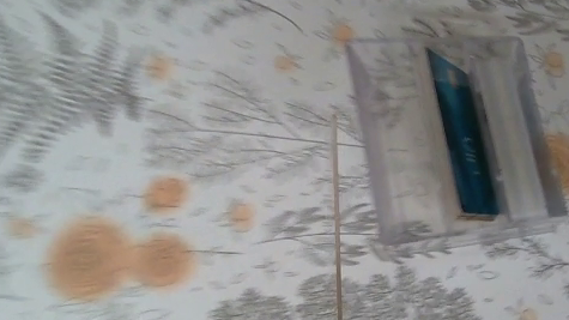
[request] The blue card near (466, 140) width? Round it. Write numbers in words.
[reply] two centimetres
